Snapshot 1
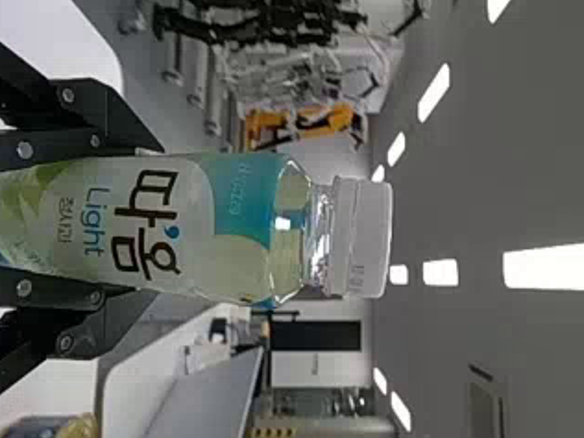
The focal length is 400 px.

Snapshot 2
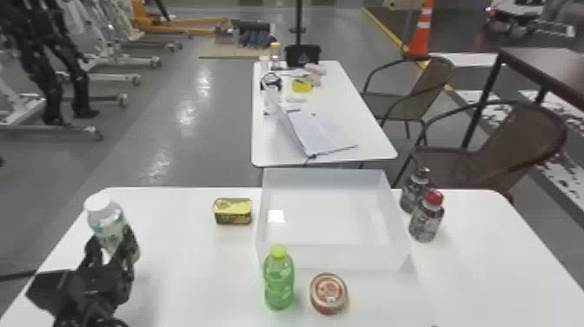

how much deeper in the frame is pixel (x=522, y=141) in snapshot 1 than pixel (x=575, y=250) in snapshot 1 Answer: 0.8 meters.
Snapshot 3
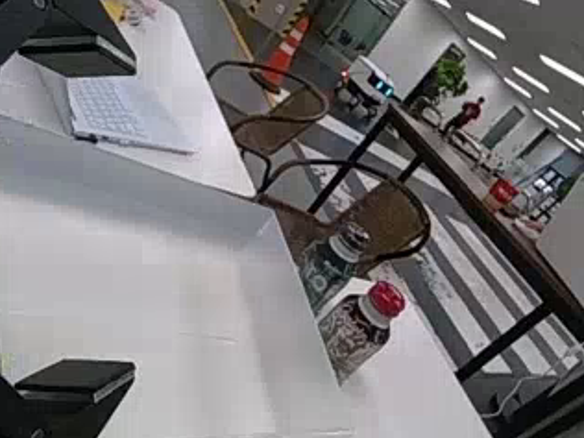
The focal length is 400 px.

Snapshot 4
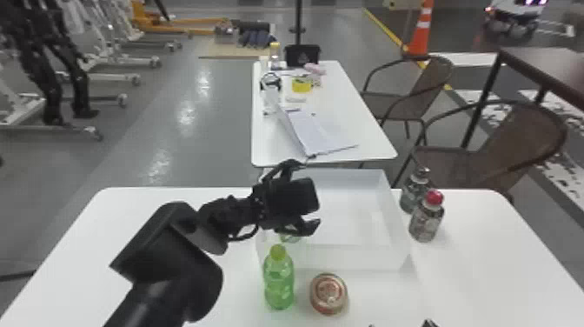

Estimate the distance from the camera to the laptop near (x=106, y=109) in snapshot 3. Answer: 0.8 meters.
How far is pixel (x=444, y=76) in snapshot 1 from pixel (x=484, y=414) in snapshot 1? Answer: 4.0 meters.
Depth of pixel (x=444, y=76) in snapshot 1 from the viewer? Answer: 5.1 meters.
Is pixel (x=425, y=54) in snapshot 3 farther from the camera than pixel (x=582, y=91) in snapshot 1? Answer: Yep.
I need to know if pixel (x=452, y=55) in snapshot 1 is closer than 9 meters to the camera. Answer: Yep.
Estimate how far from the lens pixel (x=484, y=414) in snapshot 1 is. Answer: 3.7 meters.
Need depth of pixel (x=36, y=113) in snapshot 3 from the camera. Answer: 0.7 meters.
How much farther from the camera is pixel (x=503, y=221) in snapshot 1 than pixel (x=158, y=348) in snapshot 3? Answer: 3.1 meters.
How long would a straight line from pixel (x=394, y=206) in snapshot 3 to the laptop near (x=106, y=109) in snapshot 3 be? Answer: 1.1 meters.
